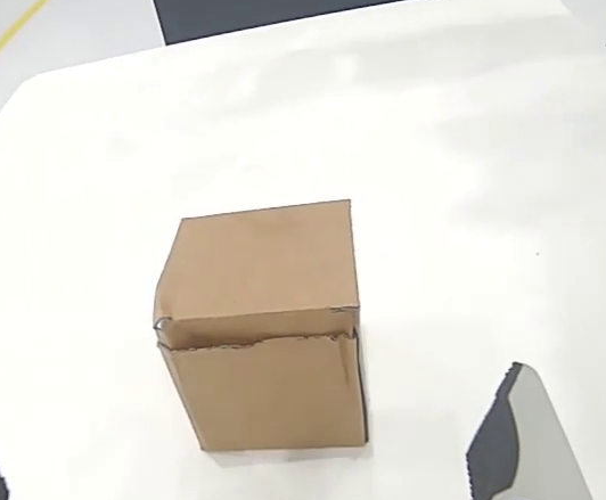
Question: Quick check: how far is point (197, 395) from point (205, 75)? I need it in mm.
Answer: About 443 mm

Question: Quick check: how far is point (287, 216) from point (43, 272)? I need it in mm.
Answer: About 232 mm

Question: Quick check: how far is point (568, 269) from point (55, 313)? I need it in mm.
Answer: About 313 mm

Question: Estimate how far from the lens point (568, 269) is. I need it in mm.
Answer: About 320 mm

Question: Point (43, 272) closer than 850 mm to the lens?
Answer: Yes

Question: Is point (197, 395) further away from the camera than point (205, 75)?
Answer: No

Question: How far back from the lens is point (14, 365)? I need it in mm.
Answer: About 317 mm

